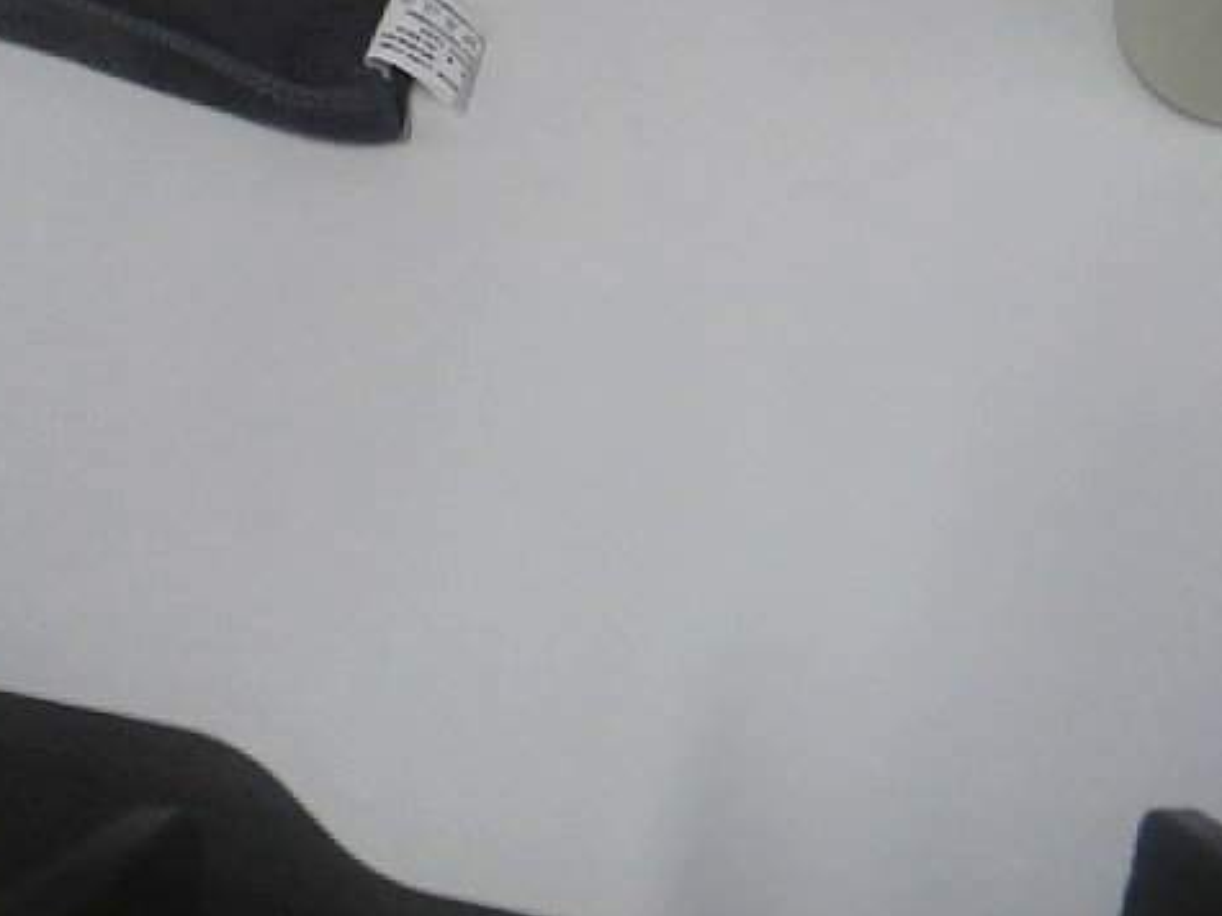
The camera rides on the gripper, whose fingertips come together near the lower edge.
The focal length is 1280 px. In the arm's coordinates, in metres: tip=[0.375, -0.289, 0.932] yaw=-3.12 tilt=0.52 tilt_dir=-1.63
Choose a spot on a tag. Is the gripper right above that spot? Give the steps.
Tag: at (428, 45)
Spot straight below the gripper: (611, 823)
Gap right in the picture ≈ -0.047 m
Gap up in the picture ≈ 0.192 m
Picture right, in the arm's axes = (cos(yaw), sin(yaw)) = (cos(-3.12), sin(-3.12)) = (-1.000, -0.022)
Picture up, in the arm's axes = (-sin(yaw), cos(yaw)) = (0.022, -1.000)
Move = gap right × picture right + gap up × picture up = -0.047 × (-1.000, -0.022) + 0.192 × (0.022, -1.000) = (0.051, -0.191) m
New position = tip + move = (0.375, -0.289) + (0.051, -0.191) = (0.426, -0.480) m
Distance to move = √(0.051² + (-0.191)²) = 0.198 m
Lined up (within 0.02 m)? 0.198 ≥ 0.02, so no
